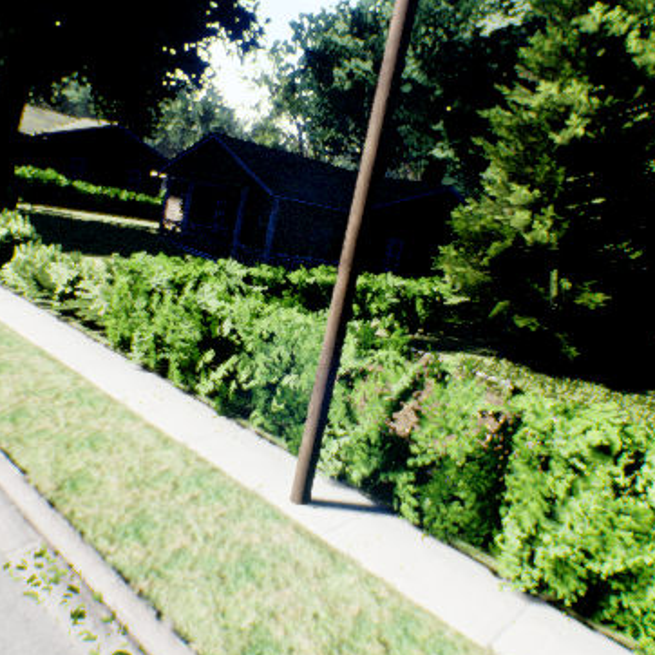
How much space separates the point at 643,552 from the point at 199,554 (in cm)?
379

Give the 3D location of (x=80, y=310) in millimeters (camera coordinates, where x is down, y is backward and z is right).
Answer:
(-383, -11482, -5023)

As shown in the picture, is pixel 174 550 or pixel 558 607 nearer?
pixel 174 550

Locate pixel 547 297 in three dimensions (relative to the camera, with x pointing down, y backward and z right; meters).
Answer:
(-0.89, -16.18, 5.98)

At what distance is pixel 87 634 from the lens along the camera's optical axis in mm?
4181

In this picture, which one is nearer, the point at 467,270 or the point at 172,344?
the point at 172,344

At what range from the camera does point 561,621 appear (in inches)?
216

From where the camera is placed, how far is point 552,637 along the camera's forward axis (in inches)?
206

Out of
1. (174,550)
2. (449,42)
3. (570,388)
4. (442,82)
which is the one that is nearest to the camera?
(174,550)

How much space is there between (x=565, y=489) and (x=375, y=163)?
3587mm

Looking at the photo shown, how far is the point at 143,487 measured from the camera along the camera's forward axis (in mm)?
5995

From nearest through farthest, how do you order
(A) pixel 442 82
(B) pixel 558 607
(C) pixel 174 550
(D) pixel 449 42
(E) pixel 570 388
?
(C) pixel 174 550
(B) pixel 558 607
(E) pixel 570 388
(D) pixel 449 42
(A) pixel 442 82

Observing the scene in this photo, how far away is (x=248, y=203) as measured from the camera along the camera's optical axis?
33.5 meters

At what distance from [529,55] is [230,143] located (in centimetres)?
1367

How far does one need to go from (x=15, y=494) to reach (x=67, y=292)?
23.8 feet

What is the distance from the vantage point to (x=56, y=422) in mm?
6961

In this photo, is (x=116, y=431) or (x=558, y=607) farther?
(x=116, y=431)

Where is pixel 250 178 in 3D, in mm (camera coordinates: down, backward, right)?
(-6576, -24664, -3393)

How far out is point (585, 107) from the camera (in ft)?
50.9

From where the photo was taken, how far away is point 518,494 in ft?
19.3

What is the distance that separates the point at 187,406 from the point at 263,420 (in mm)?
1220

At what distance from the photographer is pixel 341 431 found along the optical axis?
6990 millimetres

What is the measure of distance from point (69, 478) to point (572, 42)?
16.2 meters
